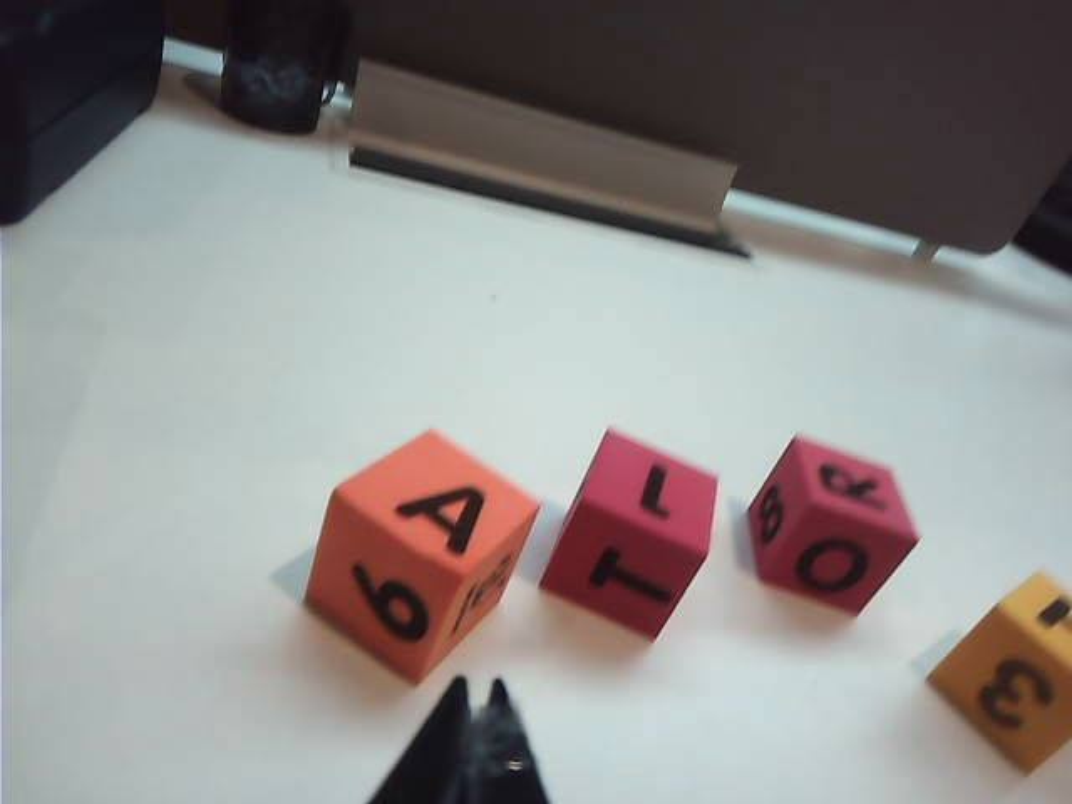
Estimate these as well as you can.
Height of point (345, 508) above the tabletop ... 0.05 m.
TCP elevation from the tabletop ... 0.14 m.
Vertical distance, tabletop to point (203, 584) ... 0.00 m.
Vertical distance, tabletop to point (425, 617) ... 0.03 m.
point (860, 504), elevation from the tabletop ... 0.05 m.
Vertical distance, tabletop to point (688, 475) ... 0.05 m.
